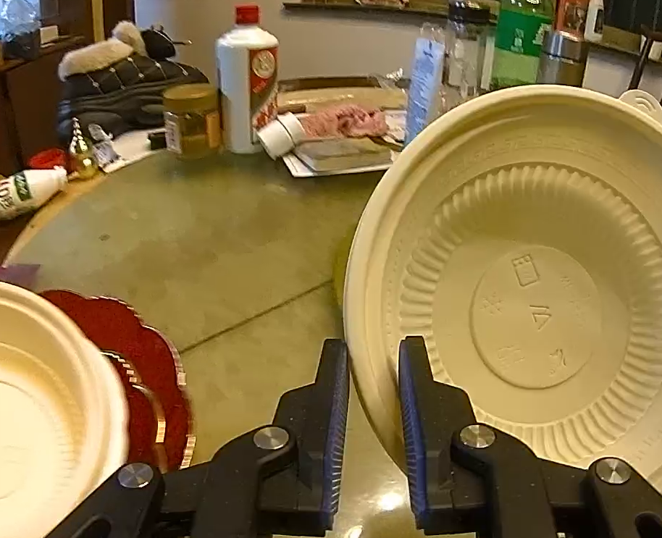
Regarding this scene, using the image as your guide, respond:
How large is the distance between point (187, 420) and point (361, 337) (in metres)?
0.115

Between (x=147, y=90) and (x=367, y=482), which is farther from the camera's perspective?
(x=147, y=90)

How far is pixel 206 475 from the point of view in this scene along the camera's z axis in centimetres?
7.7

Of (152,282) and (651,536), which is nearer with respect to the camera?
(651,536)

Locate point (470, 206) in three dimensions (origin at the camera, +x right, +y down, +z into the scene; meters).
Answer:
(0.051, -0.023, 0.158)

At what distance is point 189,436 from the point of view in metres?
0.185

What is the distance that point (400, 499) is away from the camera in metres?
0.239

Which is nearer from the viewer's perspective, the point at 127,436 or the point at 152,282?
the point at 127,436

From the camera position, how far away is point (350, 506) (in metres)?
0.236

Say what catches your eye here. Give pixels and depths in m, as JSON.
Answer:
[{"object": "small bottle", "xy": [17, 198], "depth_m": 0.454}, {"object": "white liquor bottle", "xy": [246, 86], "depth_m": 0.501}, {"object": "cream disposable bowl", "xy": [545, 296], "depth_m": 0.163}]

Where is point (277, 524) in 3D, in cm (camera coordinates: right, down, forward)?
(-1.0, 4.6, 7.0)

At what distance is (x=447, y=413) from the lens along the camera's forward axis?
0.295 feet

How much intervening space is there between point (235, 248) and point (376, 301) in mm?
324

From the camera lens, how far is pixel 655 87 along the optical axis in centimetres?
126.1

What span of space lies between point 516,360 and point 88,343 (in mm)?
194

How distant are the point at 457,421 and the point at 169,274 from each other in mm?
354

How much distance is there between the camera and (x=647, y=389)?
0.457ft

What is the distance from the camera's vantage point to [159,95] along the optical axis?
25.53 inches
